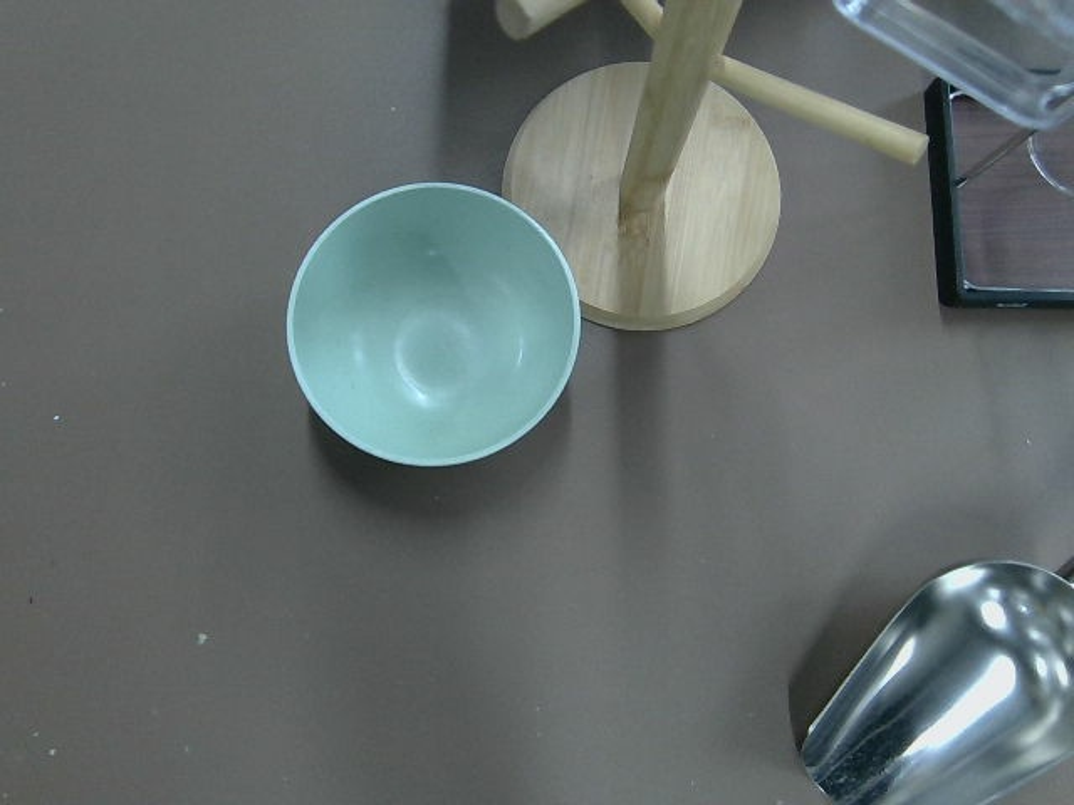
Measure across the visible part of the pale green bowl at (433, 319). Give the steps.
True size ≈ 13.5 cm
Edge pixels: (287, 324), (579, 324)
Apparent size = 579 − 287 = 292 px
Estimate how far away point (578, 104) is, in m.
0.429
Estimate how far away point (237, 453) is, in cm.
40.4
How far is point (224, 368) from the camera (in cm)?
41.2
